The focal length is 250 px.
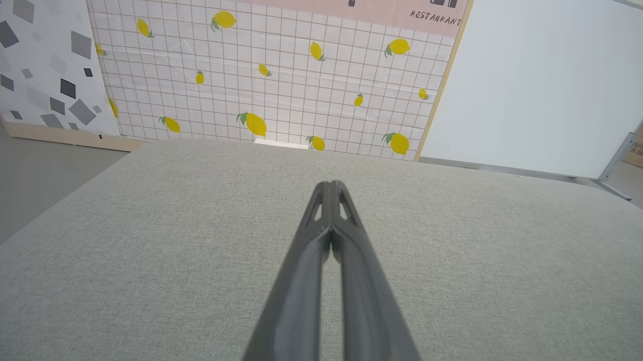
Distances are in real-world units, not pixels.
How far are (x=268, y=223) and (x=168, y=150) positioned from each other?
10.49 inches

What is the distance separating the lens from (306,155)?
0.46m

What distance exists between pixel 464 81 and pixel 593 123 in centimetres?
71.2

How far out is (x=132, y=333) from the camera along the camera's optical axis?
18.5 cm

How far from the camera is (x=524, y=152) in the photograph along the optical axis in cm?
116.7

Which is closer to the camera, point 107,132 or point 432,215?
point 432,215

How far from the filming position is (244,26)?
79.8 centimetres

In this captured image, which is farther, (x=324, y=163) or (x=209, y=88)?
(x=209, y=88)

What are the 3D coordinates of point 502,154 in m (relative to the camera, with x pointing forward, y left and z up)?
(1.172, -0.879, 0.083)

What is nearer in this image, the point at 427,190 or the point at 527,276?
the point at 527,276

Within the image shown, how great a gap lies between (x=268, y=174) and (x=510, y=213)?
379 millimetres

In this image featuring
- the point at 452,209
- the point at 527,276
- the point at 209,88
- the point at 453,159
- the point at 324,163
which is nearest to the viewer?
the point at 527,276

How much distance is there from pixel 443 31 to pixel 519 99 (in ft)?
1.71

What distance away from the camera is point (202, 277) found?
23.0 centimetres

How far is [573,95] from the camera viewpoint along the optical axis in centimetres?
102.2

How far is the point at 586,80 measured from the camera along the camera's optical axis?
98.8 cm

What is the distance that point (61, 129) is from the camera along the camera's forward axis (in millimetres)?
981

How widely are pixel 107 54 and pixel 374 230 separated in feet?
3.56

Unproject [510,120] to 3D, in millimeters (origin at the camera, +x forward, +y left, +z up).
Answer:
(1083, -849, 228)

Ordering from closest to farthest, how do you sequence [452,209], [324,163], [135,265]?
[135,265]
[452,209]
[324,163]

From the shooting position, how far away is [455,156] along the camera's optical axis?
117.7cm

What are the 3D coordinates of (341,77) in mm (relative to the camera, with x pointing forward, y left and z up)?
(881, -75, 336)

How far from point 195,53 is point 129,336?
89.3 cm
